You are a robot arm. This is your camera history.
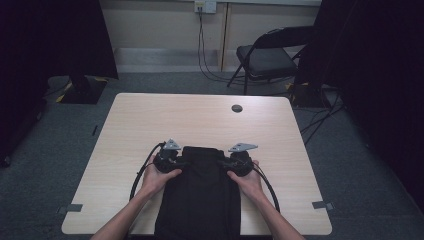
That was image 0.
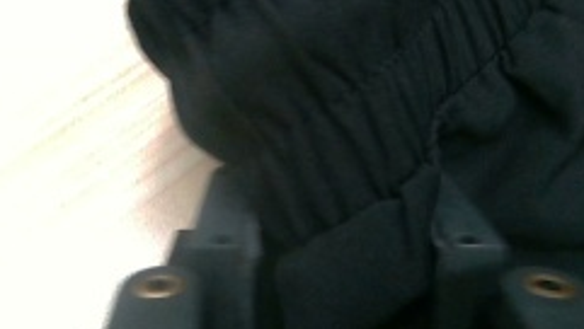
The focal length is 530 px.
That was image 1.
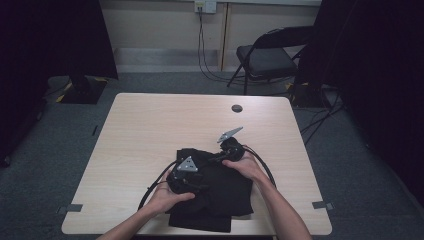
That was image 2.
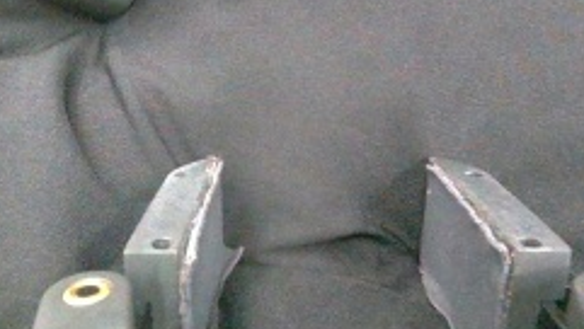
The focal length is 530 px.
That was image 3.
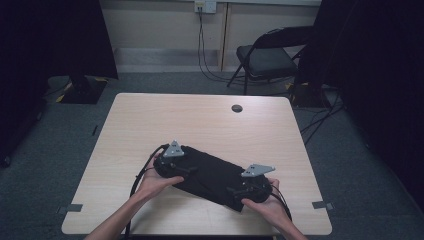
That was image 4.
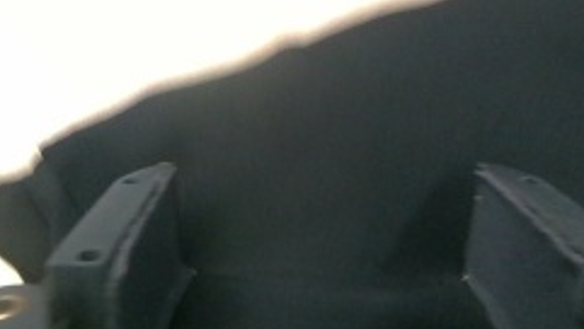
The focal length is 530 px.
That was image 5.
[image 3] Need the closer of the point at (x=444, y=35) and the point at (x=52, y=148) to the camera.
The point at (x=52, y=148).

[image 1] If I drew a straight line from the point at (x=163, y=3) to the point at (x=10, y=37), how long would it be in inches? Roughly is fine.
3 inches.

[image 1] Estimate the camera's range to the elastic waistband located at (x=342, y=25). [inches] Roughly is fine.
4 inches.

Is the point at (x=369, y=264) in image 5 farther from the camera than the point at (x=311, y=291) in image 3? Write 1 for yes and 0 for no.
1

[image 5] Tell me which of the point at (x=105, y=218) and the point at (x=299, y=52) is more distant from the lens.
The point at (x=299, y=52).

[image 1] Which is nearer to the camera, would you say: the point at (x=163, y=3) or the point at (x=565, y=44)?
The point at (x=163, y=3).

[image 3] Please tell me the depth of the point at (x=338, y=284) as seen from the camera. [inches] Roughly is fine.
4 inches.

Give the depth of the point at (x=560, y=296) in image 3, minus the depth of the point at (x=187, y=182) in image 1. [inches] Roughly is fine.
-2 inches.

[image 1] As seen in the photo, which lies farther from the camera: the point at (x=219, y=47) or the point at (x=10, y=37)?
The point at (x=10, y=37).

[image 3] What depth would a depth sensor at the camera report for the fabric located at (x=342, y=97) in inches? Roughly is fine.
6 inches.

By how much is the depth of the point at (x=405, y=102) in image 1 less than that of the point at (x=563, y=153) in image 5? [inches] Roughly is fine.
3 inches.

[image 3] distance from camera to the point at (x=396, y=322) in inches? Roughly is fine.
4 inches.

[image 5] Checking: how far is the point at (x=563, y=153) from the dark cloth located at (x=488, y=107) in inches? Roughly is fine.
1 inch.

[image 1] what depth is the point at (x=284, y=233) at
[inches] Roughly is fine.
4 inches.

